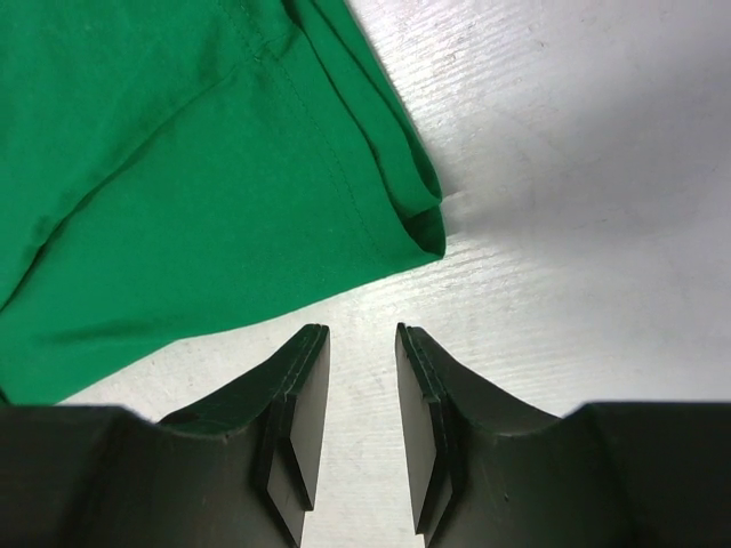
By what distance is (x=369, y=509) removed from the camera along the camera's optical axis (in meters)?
0.278

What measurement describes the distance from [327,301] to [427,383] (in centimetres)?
12.8

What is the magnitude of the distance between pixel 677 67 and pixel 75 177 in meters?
0.265

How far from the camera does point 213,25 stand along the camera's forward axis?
0.568ft

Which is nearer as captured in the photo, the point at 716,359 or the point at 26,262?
the point at 716,359

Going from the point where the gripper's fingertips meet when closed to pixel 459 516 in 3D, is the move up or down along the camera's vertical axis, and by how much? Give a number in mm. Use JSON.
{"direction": "down", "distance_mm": 17}

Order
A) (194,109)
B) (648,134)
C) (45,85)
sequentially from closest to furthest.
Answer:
(648,134) < (194,109) < (45,85)

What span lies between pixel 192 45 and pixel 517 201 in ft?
0.468

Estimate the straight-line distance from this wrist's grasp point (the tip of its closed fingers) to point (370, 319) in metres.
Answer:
0.063

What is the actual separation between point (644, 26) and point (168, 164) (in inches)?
7.63

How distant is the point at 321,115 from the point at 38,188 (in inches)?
7.21

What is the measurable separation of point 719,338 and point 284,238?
17.6cm

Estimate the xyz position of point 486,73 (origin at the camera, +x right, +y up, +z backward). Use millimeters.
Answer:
(41, 67, -151)

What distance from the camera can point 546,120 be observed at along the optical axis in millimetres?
151

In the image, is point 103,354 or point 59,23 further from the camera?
point 103,354

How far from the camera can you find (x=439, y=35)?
0.151m

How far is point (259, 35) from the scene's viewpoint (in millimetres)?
169

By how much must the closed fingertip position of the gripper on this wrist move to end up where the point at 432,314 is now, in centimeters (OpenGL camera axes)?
(3.4, 0.0, -5.0)

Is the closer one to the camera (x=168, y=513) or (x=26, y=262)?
(x=168, y=513)

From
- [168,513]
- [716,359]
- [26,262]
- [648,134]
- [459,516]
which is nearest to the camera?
[168,513]

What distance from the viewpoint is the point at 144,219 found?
0.232 m

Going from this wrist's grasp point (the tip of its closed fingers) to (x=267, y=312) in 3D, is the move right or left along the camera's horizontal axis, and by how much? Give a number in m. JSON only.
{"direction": "left", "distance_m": 0.046}

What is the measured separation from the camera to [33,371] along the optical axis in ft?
1.104

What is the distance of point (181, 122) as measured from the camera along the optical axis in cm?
19.9

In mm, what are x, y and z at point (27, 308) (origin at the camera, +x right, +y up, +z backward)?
(-229, -25, -303)

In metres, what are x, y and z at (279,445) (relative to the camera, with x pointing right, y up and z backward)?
(-0.014, -0.029, -0.076)

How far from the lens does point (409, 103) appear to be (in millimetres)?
164
